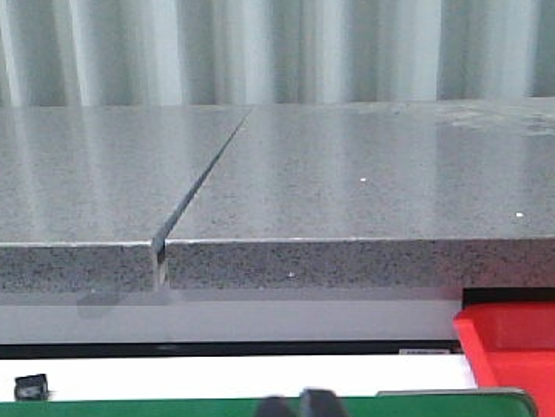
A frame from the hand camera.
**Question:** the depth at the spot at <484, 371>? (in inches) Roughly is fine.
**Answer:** The spot at <484, 371> sits about 19 in away.

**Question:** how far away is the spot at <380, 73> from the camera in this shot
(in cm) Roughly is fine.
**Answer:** Roughly 112 cm from the viewpoint.

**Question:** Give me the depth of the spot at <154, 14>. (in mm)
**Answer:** Around 1104 mm.

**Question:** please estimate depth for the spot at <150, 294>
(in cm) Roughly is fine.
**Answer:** Looks like 56 cm.

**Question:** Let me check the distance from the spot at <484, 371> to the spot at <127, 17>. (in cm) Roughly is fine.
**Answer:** I get 83 cm.

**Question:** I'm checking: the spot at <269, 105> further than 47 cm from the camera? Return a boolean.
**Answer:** true

